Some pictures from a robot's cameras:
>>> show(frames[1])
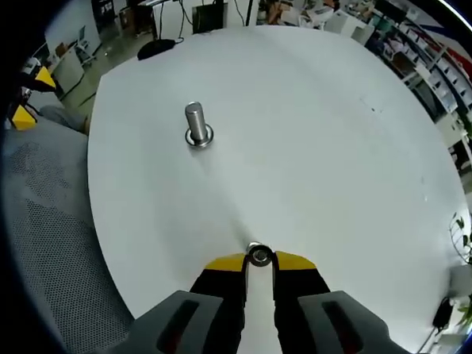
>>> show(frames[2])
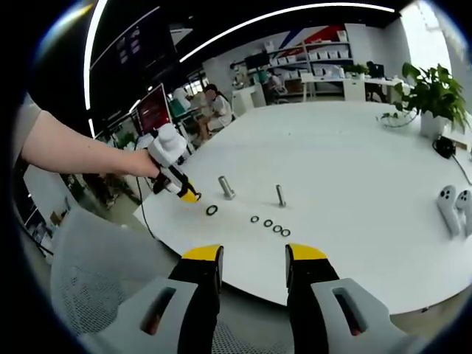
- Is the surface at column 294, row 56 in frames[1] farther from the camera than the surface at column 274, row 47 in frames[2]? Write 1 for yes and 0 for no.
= 0
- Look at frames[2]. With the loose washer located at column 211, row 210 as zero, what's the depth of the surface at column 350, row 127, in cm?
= 13.4
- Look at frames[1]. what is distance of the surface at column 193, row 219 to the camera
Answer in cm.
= 18.7
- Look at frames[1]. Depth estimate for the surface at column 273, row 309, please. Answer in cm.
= 14.8
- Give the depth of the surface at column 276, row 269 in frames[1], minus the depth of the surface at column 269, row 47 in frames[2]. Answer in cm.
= -388.6
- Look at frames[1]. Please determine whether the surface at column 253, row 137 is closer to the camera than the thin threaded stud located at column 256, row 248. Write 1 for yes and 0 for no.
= 0
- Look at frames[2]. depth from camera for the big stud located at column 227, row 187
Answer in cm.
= 40.4
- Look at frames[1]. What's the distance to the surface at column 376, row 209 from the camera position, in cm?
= 19.2
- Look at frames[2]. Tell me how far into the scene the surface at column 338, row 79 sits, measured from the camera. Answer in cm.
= 203.8
